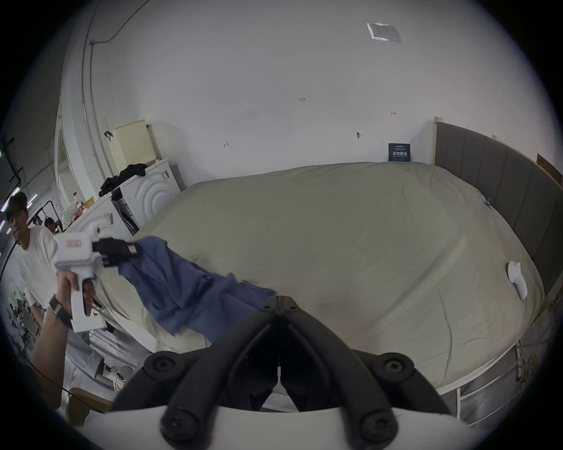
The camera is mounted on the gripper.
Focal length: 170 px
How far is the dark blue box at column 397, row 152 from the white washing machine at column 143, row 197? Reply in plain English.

Somewhere around 75.9 in.

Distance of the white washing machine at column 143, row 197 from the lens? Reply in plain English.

It's about 39.5 in away.

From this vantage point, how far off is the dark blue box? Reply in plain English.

Depth: 36.2 in.

